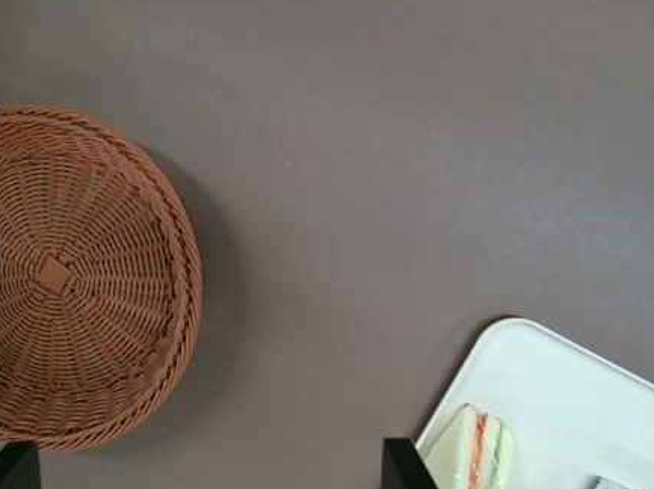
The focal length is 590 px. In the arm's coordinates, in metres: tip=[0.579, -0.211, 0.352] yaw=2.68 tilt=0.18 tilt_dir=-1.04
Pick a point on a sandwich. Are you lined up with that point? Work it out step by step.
Sandwich: pixel (475, 455)
Spot straight below the gripper: (332, 287)
Error right in the image ≈ 0.117 m
Error up in the image ≈ -0.137 m
Image right, in the arm's axes = (cos(yaw), sin(yaw)) = (cos(2.68), sin(2.68)) = (-0.895, 0.445)
Image up, in the arm's axes = (-sin(yaw), cos(yaw)) = (-0.445, -0.895)
Move = error right × image right + error up × image up = 0.117 × (-0.895, 0.445) + (-0.137) × (-0.445, -0.895) = (-0.044, 0.175) m
Goal = tip + move = (0.579, -0.211) + (-0.044, 0.175) = (0.535, -0.036) m
Distance to move = √((-0.044)² + 0.175²) = 0.180 m
Lined up (within 0.02 m)? 0.180 ≥ 0.02, so no
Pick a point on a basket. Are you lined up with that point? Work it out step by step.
Basket: pixel (41, 276)
Spot straight below the gripper: (332, 287)
Error right in the image ≈ -0.261 m
Error up in the image ≈ 0.011 m
Image right, in the arm's axes = (cos(yaw), sin(yaw)) = (cos(2.68), sin(2.68)) = (-0.895, 0.445)
Image up, in the arm's axes = (-sin(yaw), cos(yaw)) = (-0.445, -0.895)
Move = error right × image right + error up × image up = -0.261 × (-0.895, 0.445) + 0.011 × (-0.445, -0.895) = (0.229, -0.126) m
Goal = tip + move = (0.579, -0.211) + (0.229, -0.126) = (0.808, -0.337) m
Distance to move = √(0.229² + (-0.126)²) = 0.261 m
Lined up (within 0.02 m)? 0.261 ≥ 0.02, so no
